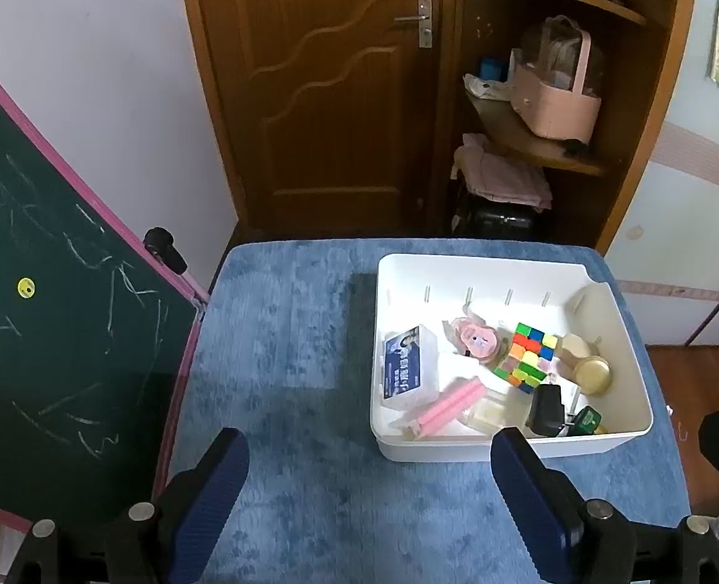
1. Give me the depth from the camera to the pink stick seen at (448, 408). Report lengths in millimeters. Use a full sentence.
The distance from the camera to the pink stick seen at (448, 408) comes out to 376 mm.
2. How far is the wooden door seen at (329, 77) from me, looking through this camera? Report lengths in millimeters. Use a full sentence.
The wooden door seen at (329, 77) is at a depth of 1173 mm.
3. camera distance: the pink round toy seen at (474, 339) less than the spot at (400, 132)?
yep
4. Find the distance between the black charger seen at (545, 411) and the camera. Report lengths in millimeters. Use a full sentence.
Judging by eye, the black charger seen at (545, 411) is 354 mm from the camera.
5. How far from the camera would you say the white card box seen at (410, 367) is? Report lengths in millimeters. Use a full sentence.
The white card box seen at (410, 367) lies at roughly 400 mm from the camera.
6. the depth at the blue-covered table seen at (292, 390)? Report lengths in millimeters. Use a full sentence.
Seen from the camera, the blue-covered table seen at (292, 390) lies at a depth of 439 mm.
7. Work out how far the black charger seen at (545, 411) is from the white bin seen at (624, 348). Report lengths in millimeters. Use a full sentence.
The black charger seen at (545, 411) and the white bin seen at (624, 348) sit about 140 mm from each other.
